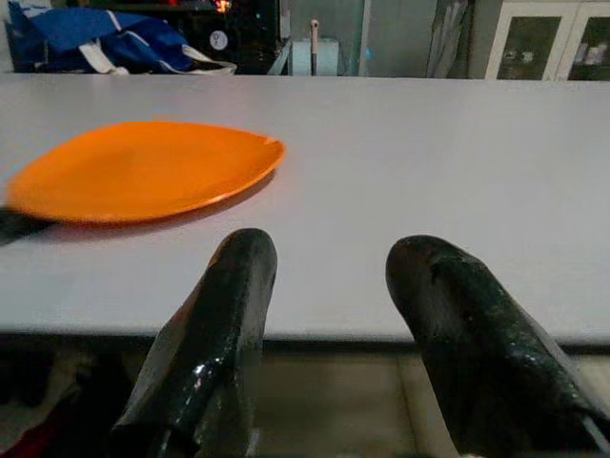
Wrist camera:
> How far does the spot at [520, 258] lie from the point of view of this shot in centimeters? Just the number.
24.1
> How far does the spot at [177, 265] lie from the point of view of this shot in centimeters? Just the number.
23.2
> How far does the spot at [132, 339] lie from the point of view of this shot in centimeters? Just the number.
18.7
